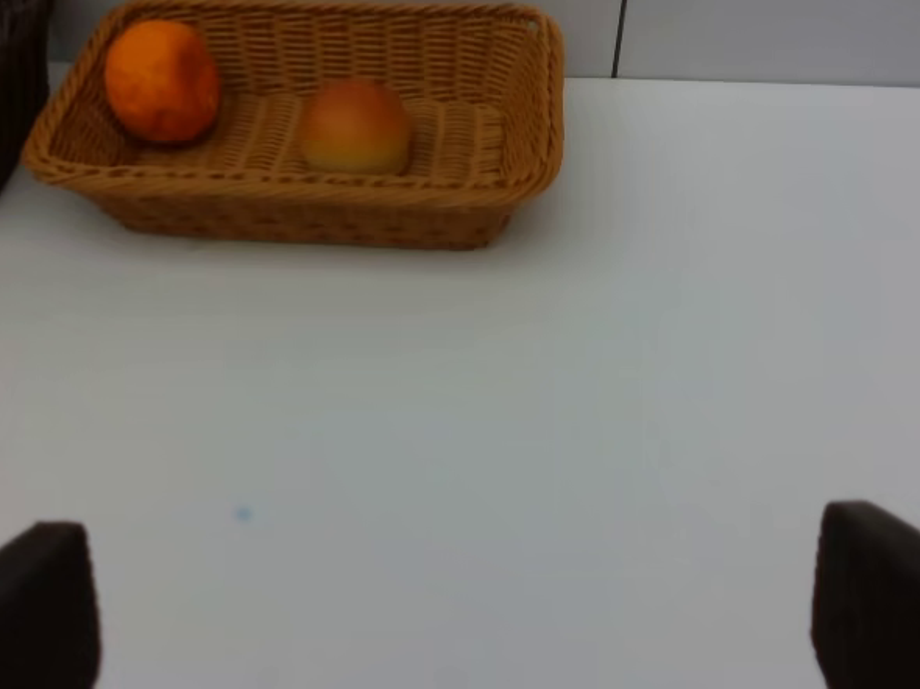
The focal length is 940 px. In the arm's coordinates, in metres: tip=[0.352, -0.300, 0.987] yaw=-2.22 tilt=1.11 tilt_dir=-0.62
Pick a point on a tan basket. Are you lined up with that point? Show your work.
Tan basket: pixel (527, 176)
Spot straight below the gripper: below the image
Error right in the image ≈ 0.041 m
Error up in the image ≈ 0.321 m
Image right, in the arm's axes = (cos(yaw), sin(yaw)) = (cos(-2.22), sin(-2.22)) = (-0.605, -0.797)
Image up, in the arm's axes = (-sin(yaw), cos(yaw)) = (0.797, -0.605)
Move = error right × image right + error up × image up = 0.041 × (-0.605, -0.797) + 0.321 × (0.797, -0.605) = (0.231, -0.227) m
New position = tip + move = (0.352, -0.300) + (0.231, -0.227) = (0.583, -0.527) m
Distance to move = √(0.231² + (-0.227)²) = 0.324 m
Lined up (within 0.02 m)? 0.324 ≥ 0.02, so no
